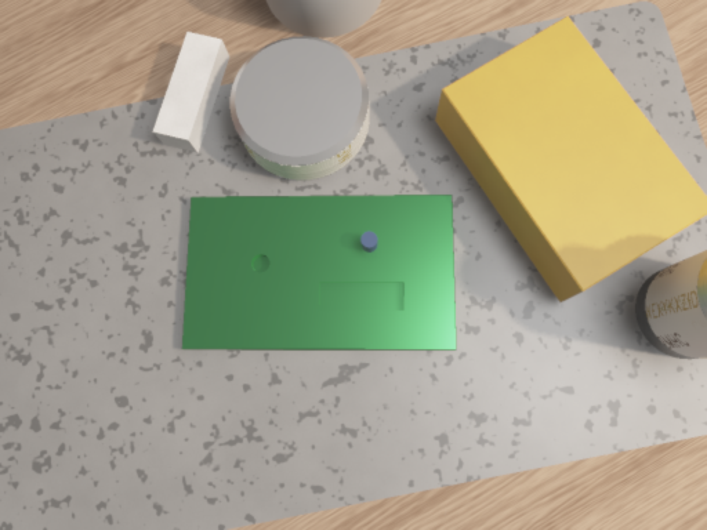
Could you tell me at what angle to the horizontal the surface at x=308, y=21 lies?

85 degrees

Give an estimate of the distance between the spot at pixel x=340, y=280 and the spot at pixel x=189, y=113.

14.2 centimetres

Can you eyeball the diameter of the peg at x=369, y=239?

1.0 centimetres

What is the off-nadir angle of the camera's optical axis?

12 degrees

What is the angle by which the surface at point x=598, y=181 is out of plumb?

90 degrees

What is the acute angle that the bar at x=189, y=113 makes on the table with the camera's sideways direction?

75 degrees

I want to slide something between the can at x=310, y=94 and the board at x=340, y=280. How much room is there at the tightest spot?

1.1 centimetres

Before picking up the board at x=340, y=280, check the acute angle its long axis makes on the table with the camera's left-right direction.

0 degrees

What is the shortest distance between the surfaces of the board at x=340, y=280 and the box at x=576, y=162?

2.0 centimetres

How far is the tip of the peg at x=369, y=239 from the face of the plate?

1.3 centimetres

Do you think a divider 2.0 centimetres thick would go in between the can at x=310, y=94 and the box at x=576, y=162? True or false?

True

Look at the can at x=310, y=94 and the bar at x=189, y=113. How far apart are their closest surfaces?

2.0 centimetres

